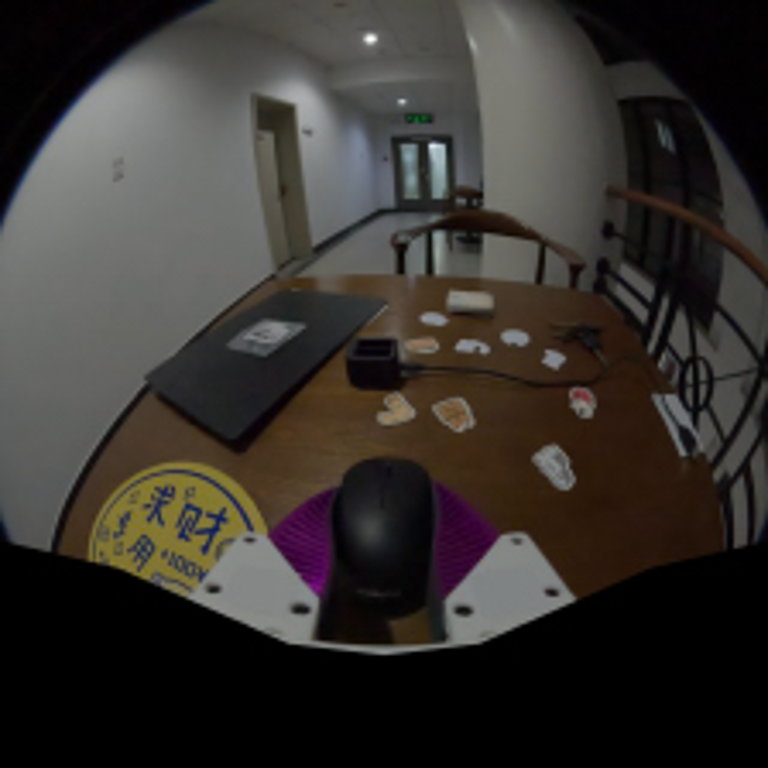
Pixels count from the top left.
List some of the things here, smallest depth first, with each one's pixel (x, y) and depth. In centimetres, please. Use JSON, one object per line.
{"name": "purple round coaster", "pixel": [464, 536], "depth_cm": 10.4}
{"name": "yellow round mouse pad", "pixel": [169, 522], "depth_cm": 17.7}
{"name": "sticker", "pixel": [553, 464], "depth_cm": 20.9}
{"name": "sticker", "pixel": [584, 399], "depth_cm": 26.2}
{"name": "sticker", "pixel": [457, 413], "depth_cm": 26.4}
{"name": "sticker", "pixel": [399, 409], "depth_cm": 27.4}
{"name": "black battery charger", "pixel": [372, 365], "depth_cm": 28.8}
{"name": "black laptop", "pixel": [234, 378], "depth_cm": 30.6}
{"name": "sticker", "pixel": [426, 344], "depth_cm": 35.7}
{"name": "sticker", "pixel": [516, 337], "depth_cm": 36.1}
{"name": "sticker", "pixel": [265, 337], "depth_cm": 37.3}
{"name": "wooden chair", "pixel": [485, 221], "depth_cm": 101.7}
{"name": "wooden chair", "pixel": [474, 197], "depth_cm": 333.4}

